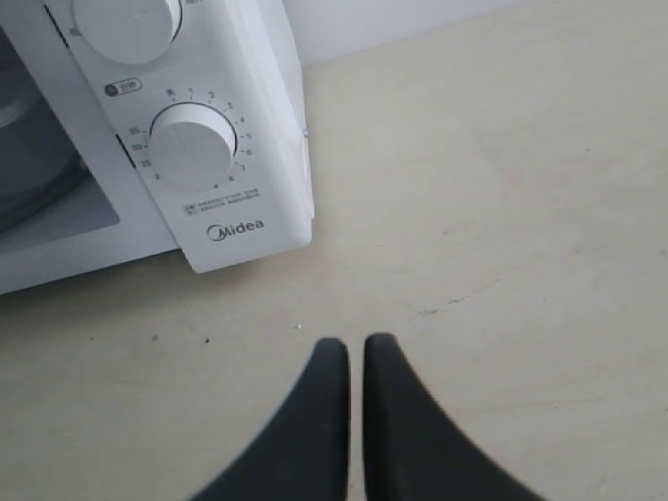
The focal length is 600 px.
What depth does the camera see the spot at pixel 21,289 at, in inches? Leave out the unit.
18.5
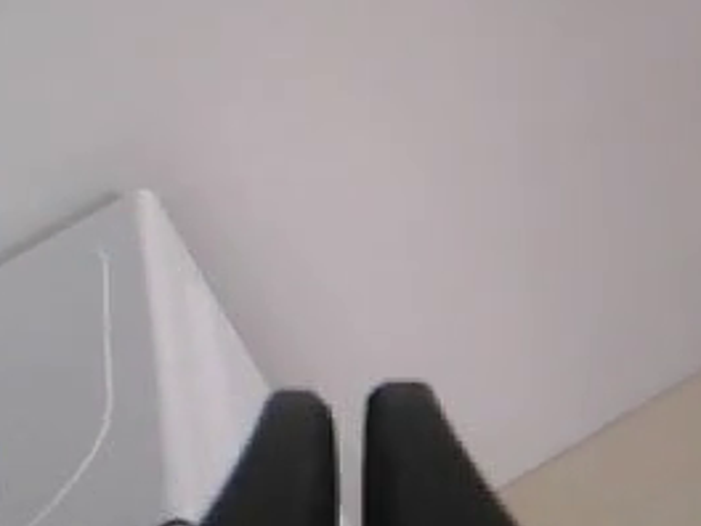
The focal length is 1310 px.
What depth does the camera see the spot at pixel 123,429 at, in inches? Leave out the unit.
15.6
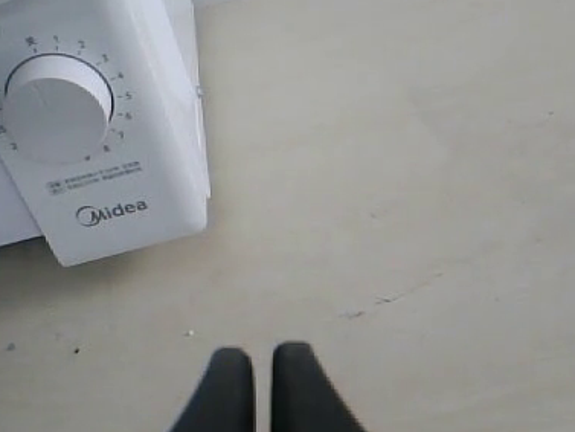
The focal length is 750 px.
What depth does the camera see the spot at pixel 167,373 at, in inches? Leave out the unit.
13.5
